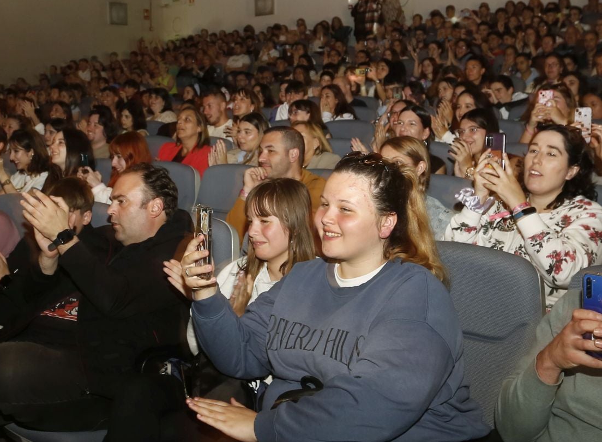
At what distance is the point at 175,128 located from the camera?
5977 millimetres

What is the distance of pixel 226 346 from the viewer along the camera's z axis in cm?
179

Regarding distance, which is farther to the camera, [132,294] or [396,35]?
[396,35]

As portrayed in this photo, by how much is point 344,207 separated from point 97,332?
34.3 inches

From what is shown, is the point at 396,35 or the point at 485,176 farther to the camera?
the point at 396,35

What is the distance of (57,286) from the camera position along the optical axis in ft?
8.17

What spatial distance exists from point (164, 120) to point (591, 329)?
6.66m

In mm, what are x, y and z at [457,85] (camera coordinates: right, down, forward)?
(1100, -942, 5353)

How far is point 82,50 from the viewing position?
16.2m

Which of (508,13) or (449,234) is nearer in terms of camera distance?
(449,234)

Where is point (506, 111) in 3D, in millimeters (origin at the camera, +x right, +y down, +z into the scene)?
(1625, -855, 6001)

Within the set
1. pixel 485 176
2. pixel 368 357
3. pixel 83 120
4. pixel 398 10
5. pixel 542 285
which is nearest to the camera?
pixel 368 357

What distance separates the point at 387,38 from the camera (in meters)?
11.2

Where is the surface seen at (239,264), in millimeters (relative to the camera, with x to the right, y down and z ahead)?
(-187, 134, 2302)

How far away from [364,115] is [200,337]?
5431 mm

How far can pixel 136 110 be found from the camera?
21.1 feet

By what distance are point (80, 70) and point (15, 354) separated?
40.9 feet

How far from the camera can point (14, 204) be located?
3.23 metres

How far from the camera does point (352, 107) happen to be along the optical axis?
6502 mm

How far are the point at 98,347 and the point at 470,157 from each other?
7.03ft

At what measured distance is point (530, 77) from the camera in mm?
7915

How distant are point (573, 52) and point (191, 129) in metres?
4.51

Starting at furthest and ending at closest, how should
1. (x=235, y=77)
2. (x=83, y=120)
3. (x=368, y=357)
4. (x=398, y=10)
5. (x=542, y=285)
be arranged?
(x=398, y=10) > (x=235, y=77) > (x=83, y=120) > (x=542, y=285) > (x=368, y=357)
